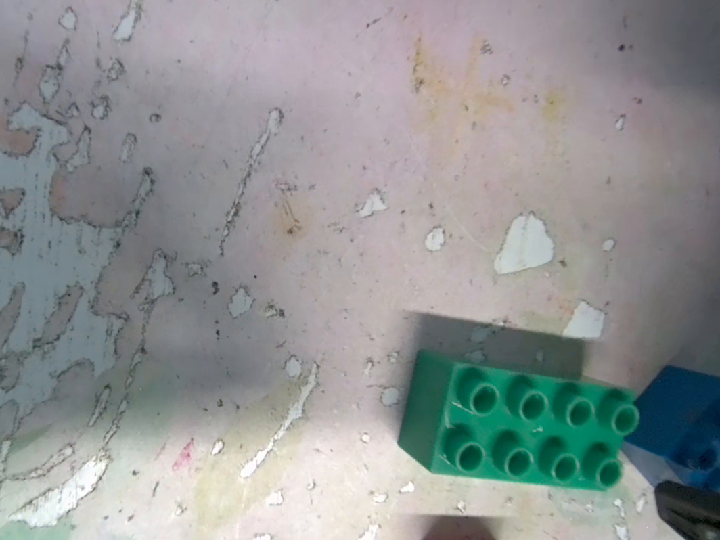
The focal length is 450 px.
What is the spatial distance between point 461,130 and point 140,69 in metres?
0.09

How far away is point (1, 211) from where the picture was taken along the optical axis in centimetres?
10.1

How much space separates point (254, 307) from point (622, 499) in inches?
6.13

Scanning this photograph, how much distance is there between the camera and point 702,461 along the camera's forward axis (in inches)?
6.81

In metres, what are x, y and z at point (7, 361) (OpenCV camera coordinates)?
(-0.095, 0.023, 0.103)

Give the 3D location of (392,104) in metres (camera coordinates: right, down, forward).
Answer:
(0.007, -0.044, 0.144)

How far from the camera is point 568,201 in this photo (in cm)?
17.1

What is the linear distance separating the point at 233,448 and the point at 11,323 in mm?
72

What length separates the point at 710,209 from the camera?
194mm

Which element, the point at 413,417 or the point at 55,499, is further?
the point at 413,417

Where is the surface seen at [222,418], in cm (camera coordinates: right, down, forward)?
(-4.1, 4.2, 12.8)

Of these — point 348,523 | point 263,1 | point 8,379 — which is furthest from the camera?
point 348,523

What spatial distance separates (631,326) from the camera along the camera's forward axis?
186 mm

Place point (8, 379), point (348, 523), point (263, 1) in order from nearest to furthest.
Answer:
point (8, 379) → point (263, 1) → point (348, 523)

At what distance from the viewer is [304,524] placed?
14.1cm

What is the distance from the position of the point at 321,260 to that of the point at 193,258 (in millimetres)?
38

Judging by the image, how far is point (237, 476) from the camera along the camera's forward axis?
131mm

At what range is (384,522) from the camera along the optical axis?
0.15m

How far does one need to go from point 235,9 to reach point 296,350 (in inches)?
3.52

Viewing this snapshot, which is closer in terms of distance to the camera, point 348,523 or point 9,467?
point 9,467

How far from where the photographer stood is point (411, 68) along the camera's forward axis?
0.478 ft

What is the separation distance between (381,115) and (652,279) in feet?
0.36
